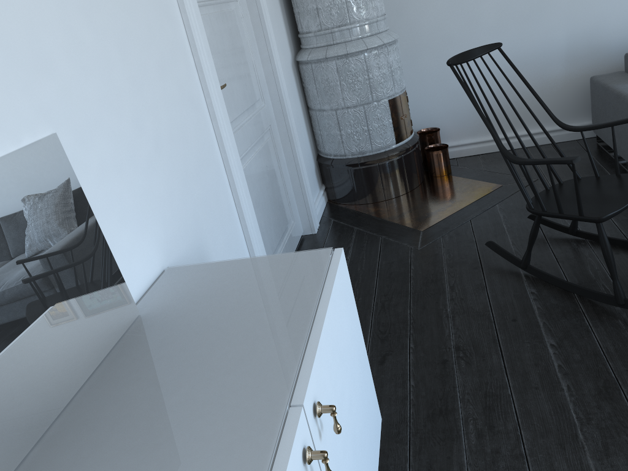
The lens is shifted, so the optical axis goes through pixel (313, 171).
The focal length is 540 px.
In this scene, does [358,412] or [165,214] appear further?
[165,214]

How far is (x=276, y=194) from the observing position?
9.88 feet

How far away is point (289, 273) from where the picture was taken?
34.8ft

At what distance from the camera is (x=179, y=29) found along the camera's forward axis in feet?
6.57

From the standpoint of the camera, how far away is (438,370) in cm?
203

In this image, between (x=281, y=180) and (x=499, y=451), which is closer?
(x=499, y=451)

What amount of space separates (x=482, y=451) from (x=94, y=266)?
127 cm

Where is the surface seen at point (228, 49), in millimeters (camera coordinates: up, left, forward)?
(591, 416, 2623)

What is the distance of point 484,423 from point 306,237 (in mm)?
1817

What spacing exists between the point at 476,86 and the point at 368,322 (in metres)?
2.27

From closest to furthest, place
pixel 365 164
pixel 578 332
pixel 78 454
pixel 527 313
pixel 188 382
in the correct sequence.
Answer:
pixel 578 332
pixel 527 313
pixel 365 164
pixel 78 454
pixel 188 382

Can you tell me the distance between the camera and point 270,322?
10.1 meters

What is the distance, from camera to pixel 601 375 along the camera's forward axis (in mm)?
1831

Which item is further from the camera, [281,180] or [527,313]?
[281,180]

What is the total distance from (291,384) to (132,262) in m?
8.55

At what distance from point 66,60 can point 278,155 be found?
1869 millimetres

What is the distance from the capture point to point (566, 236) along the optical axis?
273 centimetres

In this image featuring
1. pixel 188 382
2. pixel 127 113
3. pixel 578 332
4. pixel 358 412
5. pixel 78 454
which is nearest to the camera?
pixel 358 412

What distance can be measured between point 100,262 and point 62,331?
0.20 m

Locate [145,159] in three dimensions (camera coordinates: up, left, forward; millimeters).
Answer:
(34, 511, 1639)

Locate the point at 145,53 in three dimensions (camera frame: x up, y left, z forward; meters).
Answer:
(0.38, 0.54, 1.74)

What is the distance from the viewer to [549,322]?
7.03ft

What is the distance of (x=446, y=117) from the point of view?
13.5ft
